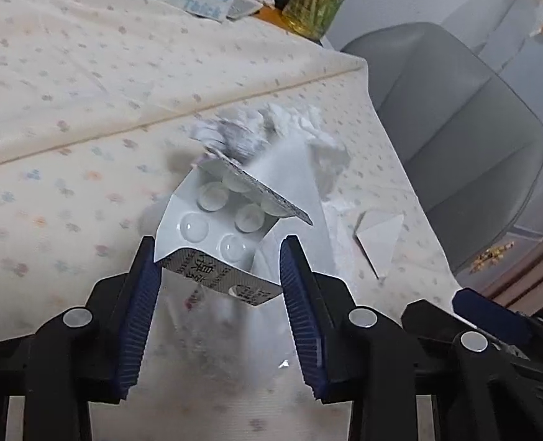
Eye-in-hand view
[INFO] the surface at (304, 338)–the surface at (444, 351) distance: 3.4 cm.
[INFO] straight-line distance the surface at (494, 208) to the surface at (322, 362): 61.8 cm.
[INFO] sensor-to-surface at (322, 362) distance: 7.5 cm.
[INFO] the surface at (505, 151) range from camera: 59.3 cm.
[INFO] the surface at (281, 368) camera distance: 20.6 cm.
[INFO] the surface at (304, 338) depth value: 9.0 cm.
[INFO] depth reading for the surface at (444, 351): 8.0 cm.
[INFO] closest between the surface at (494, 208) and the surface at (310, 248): The surface at (310, 248).
